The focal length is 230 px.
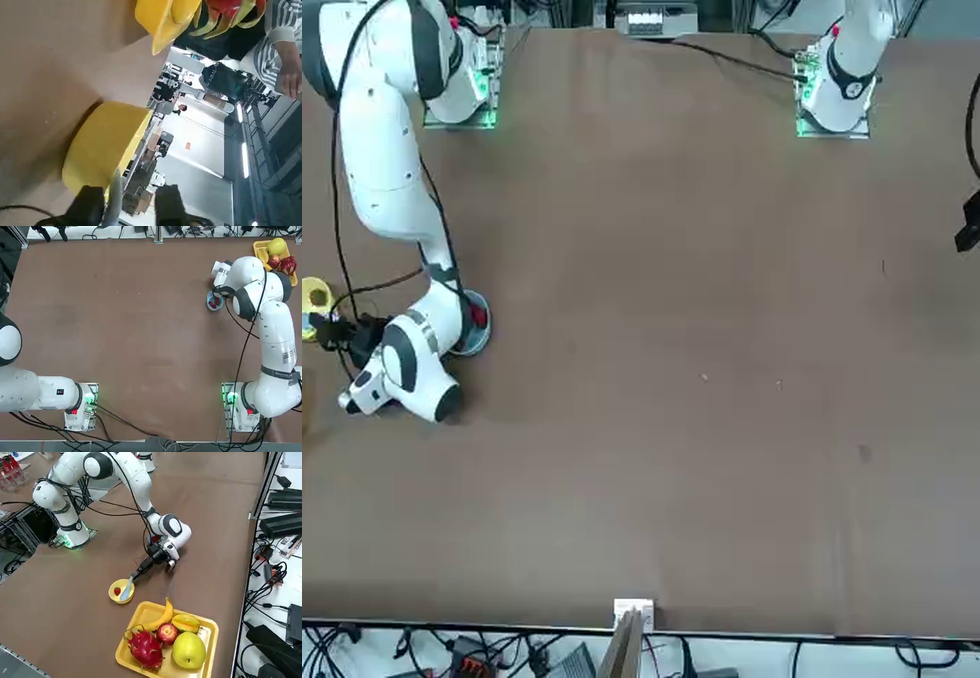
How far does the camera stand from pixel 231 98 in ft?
6.96

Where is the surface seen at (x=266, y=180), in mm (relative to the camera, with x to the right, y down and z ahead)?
(2451, 1440, 4803)

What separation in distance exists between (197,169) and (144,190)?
10.836ft

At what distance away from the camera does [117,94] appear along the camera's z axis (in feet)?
0.92

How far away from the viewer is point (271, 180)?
462.8 cm

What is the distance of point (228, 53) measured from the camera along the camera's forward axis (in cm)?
114.2

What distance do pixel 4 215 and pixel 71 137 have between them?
2.92 inches

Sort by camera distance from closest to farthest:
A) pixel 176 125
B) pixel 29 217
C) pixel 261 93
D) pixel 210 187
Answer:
1. pixel 29 217
2. pixel 261 93
3. pixel 210 187
4. pixel 176 125

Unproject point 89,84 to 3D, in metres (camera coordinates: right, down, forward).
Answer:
(-0.048, -0.022, 0.182)

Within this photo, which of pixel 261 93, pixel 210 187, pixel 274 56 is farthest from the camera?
pixel 210 187

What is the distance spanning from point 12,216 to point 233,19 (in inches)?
11.81

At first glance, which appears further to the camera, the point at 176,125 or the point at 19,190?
the point at 176,125

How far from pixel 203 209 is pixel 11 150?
575.0 cm

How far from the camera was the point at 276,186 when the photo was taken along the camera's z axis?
4477mm

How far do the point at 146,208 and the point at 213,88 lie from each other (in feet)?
6.14

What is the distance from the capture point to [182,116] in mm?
6793

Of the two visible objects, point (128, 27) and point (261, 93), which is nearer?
point (128, 27)

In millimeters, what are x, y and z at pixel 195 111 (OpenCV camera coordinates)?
(1352, -50, 7043)

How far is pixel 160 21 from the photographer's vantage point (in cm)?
17.9

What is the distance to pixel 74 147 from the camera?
18.8cm

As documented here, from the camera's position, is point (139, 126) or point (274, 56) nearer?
point (139, 126)

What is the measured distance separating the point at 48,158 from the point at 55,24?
0.333 feet

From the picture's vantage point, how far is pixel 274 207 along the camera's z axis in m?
4.44
